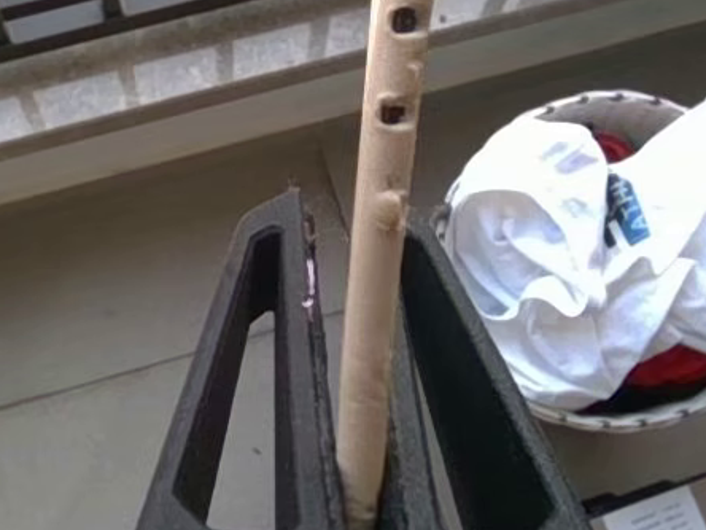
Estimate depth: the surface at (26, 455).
127.6 cm
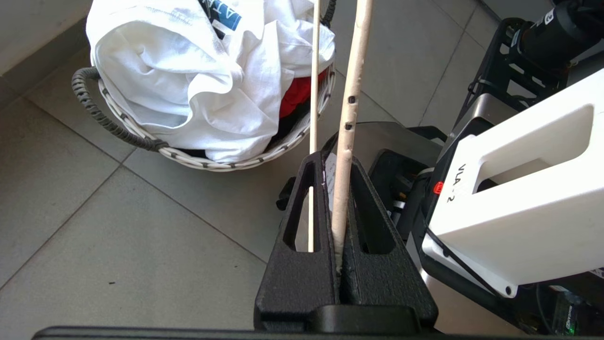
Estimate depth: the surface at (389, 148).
64.2 cm
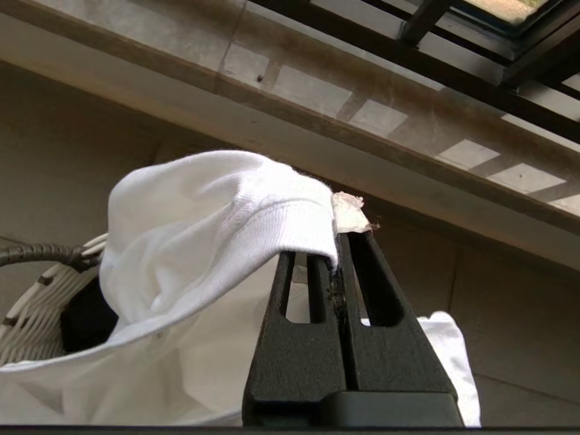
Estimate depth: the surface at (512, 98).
44.4 cm
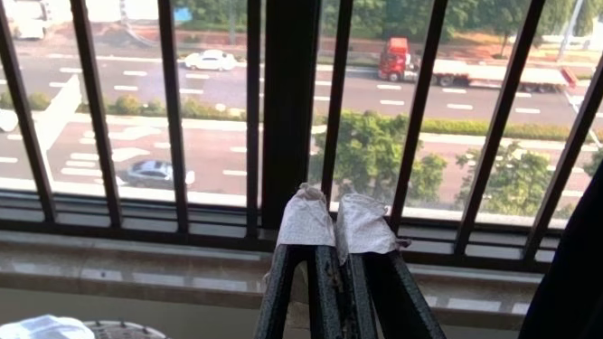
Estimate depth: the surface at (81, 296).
106.8 cm
